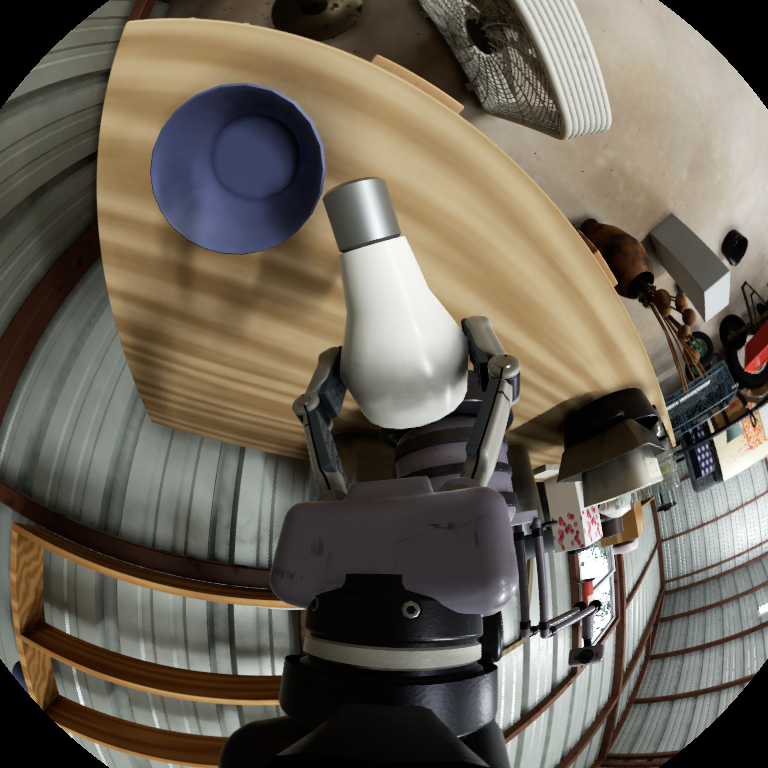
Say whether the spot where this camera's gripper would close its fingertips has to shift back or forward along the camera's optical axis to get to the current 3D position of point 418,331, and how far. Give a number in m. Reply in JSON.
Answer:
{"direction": "back", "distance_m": 0.028}

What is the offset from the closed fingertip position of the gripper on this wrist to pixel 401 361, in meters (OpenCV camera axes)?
(-0.003, 0.004, -0.028)

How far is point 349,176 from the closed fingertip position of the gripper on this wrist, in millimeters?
134

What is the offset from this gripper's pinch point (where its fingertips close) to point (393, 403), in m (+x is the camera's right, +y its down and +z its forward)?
(-0.005, 0.019, -0.021)

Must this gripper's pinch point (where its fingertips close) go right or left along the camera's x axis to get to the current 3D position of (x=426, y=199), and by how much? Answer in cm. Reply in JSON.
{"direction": "right", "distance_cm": 2.1}

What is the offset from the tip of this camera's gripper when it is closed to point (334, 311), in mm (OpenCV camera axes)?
(-57, -58, 136)

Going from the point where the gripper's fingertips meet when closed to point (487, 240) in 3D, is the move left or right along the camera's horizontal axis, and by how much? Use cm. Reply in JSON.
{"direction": "right", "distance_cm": 7.4}

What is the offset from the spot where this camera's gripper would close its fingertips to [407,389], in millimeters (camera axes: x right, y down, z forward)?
(-1, 14, -26)

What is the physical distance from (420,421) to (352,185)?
0.094 metres

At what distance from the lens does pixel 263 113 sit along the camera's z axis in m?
0.104

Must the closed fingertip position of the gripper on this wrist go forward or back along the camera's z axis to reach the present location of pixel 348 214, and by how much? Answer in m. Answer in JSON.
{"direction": "back", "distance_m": 0.040}

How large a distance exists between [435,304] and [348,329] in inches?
1.42

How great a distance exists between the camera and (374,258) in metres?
0.094

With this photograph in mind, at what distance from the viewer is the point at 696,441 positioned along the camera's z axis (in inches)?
67.08

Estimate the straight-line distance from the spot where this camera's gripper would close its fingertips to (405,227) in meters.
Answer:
0.124

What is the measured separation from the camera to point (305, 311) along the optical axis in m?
0.263

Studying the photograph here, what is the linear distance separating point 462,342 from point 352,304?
0.046 m

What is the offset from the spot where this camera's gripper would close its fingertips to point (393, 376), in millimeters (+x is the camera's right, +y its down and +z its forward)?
(-6, 9, -27)

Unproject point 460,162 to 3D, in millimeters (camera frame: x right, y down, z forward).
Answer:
(51, -148, 145)

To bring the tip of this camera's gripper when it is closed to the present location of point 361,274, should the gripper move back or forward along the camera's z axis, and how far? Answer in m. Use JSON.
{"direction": "back", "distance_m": 0.031}
